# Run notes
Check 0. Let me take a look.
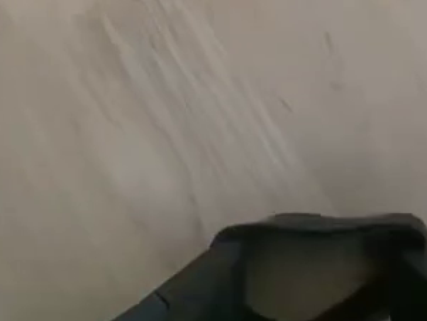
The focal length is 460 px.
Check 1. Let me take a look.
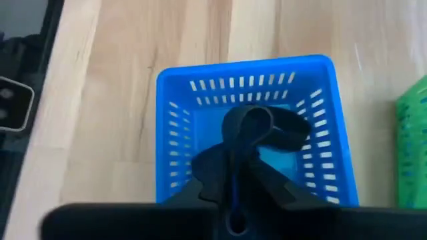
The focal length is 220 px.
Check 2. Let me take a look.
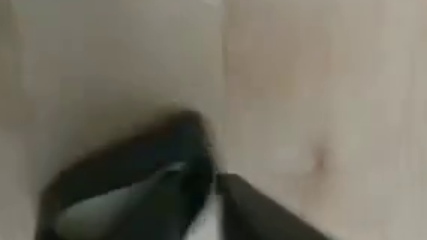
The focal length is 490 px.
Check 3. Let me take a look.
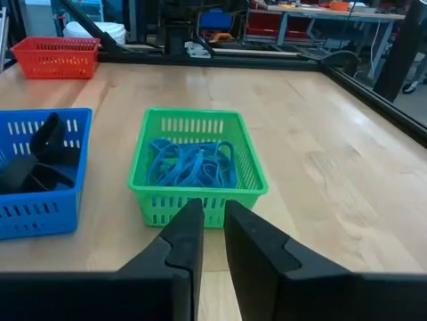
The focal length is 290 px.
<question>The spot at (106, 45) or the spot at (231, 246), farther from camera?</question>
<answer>The spot at (106, 45)</answer>
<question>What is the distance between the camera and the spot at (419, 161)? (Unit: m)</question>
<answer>~0.412 meters</answer>
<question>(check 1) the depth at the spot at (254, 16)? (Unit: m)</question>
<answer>~0.207 meters</answer>
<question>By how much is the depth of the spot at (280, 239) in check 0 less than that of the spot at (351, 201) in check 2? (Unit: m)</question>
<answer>0.020 meters</answer>
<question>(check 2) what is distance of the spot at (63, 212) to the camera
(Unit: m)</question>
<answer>~0.105 meters</answer>
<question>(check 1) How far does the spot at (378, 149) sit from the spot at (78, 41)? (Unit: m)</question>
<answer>~0.297 meters</answer>
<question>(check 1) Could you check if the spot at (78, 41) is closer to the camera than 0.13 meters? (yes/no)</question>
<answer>No</answer>
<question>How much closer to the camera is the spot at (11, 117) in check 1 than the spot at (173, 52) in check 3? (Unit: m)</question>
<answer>0.483 meters</answer>
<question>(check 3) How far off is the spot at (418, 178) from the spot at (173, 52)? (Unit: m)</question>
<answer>~0.533 meters</answer>
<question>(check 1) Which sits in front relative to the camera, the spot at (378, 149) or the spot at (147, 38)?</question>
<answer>The spot at (378, 149)</answer>
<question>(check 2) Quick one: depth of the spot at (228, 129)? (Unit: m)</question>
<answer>~0.119 meters</answer>
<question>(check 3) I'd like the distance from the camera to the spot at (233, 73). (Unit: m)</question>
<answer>~0.640 meters</answer>
